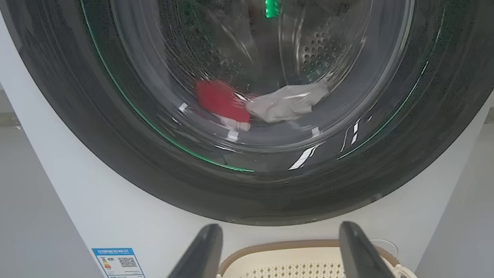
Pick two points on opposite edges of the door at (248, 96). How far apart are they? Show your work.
Real span ~ 46.1 cm
Edge pixels: (44, 96), (488, 96)
Apparent span = 488 - 44 = 444 px
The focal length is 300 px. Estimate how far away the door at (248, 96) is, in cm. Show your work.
Distance = focal length * real span / apparent span = 300 * 46.1 / 444 = 31.1 cm
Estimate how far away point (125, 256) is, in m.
0.506
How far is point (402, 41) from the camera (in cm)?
32.6
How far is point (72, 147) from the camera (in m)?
0.377
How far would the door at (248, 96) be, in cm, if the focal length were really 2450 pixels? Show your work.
Distance = focal length * real span / apparent span = 2450 * 46.1 / 444 = 254.4 cm
